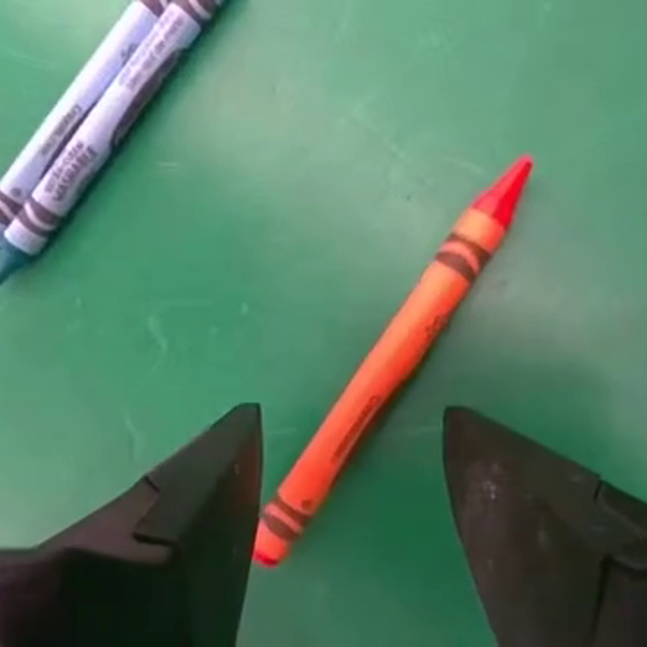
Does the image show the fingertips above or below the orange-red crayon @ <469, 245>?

below

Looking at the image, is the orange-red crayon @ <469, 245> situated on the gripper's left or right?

right

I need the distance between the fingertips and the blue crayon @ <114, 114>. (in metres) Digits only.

0.089

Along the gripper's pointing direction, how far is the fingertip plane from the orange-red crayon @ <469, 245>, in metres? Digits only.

0.013

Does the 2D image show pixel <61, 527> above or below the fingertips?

below

